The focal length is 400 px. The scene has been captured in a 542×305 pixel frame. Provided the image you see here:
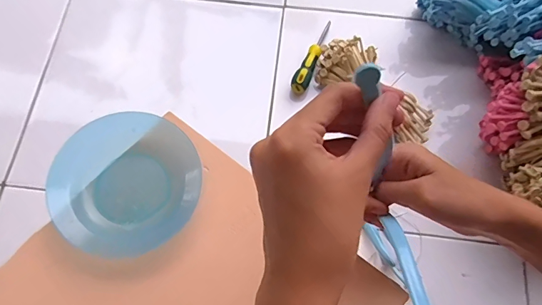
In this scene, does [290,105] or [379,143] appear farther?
[290,105]

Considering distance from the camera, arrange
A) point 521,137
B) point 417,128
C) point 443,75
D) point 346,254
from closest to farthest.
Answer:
point 346,254 → point 521,137 → point 417,128 → point 443,75

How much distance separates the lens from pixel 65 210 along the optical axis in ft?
1.11

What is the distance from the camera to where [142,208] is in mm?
357

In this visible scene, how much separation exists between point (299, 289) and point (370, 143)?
0.08 meters

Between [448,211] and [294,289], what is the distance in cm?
14.5

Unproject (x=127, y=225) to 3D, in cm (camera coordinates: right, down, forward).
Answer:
(-12.6, 6.5, 34.6)

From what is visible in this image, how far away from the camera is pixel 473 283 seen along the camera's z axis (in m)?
0.57

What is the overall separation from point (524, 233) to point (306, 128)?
0.633ft

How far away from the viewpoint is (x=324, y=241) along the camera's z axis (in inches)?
7.44

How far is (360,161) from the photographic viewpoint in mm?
206

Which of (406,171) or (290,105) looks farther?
(290,105)

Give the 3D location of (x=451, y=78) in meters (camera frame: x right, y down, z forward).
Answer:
(0.332, -0.135, 0.758)

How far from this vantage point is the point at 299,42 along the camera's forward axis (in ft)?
2.36

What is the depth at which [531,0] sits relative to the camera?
591 mm

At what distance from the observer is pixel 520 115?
1.824 ft

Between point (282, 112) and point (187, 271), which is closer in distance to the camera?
point (187, 271)

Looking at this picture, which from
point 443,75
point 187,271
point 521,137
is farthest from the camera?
point 443,75

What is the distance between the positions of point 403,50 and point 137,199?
2.028 feet

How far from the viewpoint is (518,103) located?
1.845 feet

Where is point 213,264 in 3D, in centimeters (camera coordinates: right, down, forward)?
(-5.1, 9.8, 34.7)

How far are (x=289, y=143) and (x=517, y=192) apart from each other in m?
0.48
